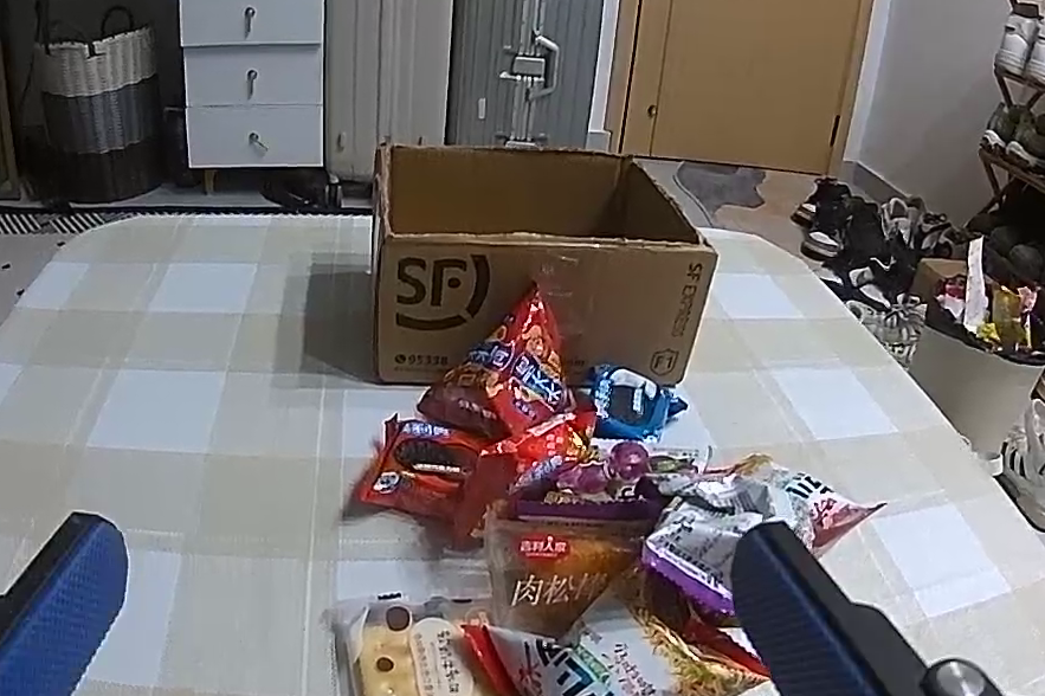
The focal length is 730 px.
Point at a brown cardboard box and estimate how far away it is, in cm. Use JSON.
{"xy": [656, 277], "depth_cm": 47.6}
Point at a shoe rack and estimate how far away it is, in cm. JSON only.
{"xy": [1017, 90], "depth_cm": 156.3}
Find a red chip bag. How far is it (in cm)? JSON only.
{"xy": [419, 475], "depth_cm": 40.0}
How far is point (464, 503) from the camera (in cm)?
37.8
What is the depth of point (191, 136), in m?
1.919
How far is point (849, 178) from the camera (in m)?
2.602
